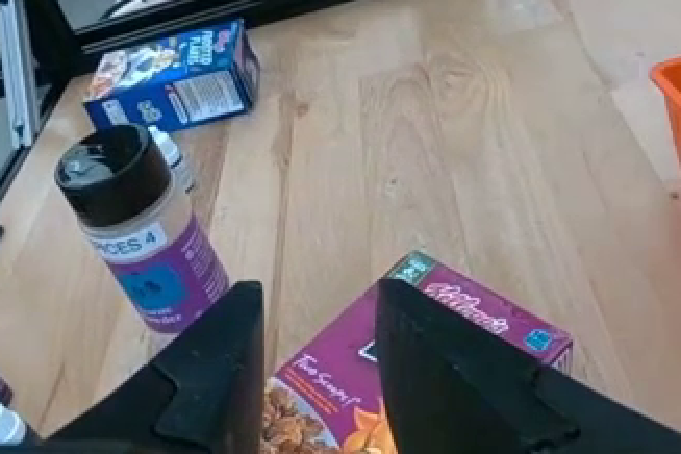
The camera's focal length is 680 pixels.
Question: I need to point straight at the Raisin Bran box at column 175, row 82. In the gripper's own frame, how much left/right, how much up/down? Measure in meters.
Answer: left 0.064m; down 0.041m

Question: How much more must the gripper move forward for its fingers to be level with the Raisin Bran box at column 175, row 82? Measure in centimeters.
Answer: 38.2cm

